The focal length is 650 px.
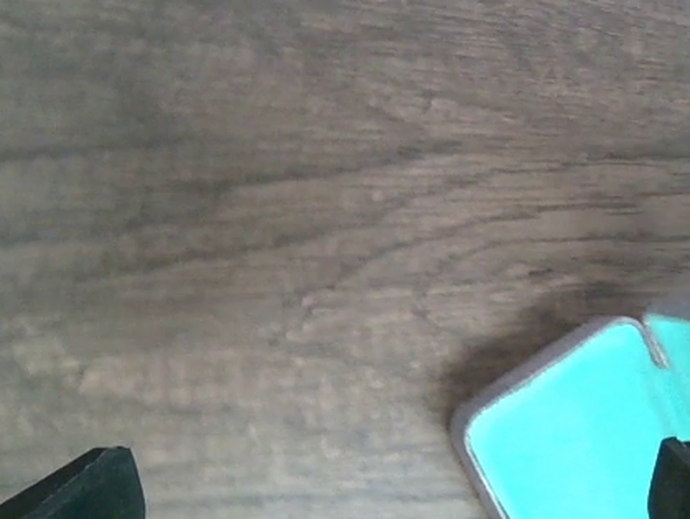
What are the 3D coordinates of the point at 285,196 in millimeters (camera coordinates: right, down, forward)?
(-17, -18, 187)

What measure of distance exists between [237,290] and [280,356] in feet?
0.072

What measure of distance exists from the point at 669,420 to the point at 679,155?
0.089 m

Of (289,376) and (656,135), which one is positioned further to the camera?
(656,135)

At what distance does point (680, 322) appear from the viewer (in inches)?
6.45

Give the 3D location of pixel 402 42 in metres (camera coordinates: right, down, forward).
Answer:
(0.018, -0.067, 0.196)

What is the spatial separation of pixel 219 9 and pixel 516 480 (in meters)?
0.159

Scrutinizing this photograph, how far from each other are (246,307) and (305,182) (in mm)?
40

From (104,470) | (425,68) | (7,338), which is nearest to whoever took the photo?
(104,470)

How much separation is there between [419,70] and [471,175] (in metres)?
0.036

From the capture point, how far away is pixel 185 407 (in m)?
0.179

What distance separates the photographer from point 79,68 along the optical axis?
0.178 m

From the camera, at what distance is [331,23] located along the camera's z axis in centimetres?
19.2

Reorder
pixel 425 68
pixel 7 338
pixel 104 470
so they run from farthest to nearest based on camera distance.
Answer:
pixel 425 68, pixel 7 338, pixel 104 470

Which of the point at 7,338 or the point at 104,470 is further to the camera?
the point at 7,338

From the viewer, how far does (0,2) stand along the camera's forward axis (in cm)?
17.6

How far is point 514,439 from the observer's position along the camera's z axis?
0.181 metres

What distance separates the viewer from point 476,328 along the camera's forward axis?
0.642 feet

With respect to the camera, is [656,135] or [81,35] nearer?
[81,35]

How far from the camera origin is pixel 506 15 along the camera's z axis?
203mm

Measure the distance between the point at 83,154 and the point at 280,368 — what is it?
0.259 ft

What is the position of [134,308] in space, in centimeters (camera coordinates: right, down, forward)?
(-5.6, 1.3, 17.8)

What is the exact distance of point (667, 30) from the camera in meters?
0.215
